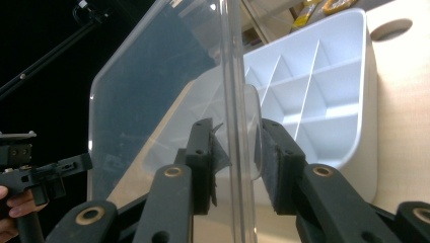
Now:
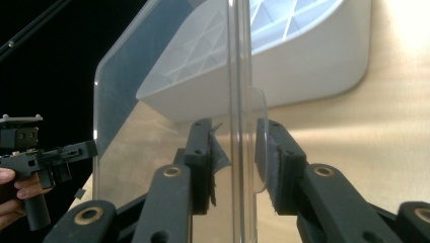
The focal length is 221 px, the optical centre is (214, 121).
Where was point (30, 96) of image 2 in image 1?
[34, 128]
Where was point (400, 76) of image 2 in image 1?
hidden
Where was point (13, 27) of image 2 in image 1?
[25, 62]
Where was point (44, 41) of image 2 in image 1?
[52, 74]
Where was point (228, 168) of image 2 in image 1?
moved
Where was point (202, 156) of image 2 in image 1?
on the gripper
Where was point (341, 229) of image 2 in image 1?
on the gripper
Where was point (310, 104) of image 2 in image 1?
hidden
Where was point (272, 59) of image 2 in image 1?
hidden
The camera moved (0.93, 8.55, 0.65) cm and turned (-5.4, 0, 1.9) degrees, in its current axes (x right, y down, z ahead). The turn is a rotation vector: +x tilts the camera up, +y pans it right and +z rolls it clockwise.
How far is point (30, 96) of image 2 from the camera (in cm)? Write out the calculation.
In image 1: (34, 128)
Lens distortion: small
With the camera's turn undone = (34, 128) rotated by (5.4, 0, -1.9) degrees = (34, 113)
Shift in y = 113 − 96 = 17 px
Pixels from centre = 113 − 121 = -8 px
Depth = (focal length × move down − pixels from centre × move ahead) / shift = (221 × 8.55 − (-8) × 0.65) / 17 = (1889.55 − (-5.2)) / 17 = 1894.75 / 17 = 111.5 cm
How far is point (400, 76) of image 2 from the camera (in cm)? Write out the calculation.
In image 1: hidden, so can't triangulate
Depth by eye ≈ 17.4 cm
